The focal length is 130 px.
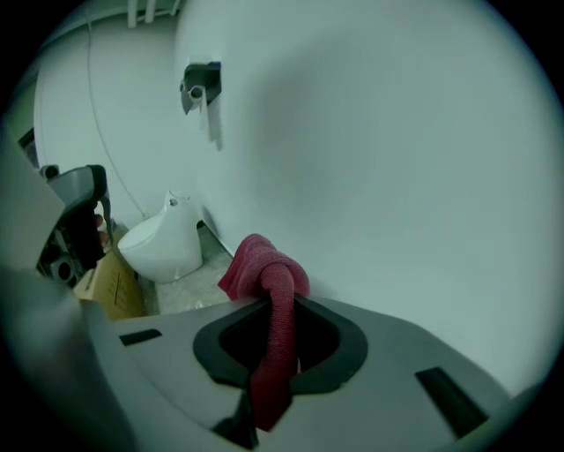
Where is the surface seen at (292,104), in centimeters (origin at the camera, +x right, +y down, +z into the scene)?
(1.6, -21.2, 18.2)

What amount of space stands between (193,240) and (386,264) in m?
1.042

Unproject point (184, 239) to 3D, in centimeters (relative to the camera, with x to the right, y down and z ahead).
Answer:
(-66.3, 8.3, 77.6)

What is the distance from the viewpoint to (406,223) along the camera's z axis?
0.139 meters

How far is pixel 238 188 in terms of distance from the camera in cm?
45.0

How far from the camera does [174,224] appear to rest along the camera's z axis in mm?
695

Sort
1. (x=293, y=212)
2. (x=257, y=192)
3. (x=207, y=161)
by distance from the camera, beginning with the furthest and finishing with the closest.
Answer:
(x=207, y=161)
(x=257, y=192)
(x=293, y=212)

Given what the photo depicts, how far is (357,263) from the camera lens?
8.70 inches

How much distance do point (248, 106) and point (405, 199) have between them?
371mm

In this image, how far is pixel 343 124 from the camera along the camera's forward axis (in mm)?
148

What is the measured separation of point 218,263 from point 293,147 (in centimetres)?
106.3

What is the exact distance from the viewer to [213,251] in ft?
3.722

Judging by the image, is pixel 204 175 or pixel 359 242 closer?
pixel 359 242

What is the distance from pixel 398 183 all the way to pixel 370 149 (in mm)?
56

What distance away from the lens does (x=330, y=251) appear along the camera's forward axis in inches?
10.18

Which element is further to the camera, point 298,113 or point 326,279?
point 326,279

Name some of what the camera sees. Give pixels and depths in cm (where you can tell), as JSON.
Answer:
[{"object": "paper holder", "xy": [202, 87]}, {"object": "red cloth", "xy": [263, 270], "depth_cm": 10.3}]

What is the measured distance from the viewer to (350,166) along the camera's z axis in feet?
0.554
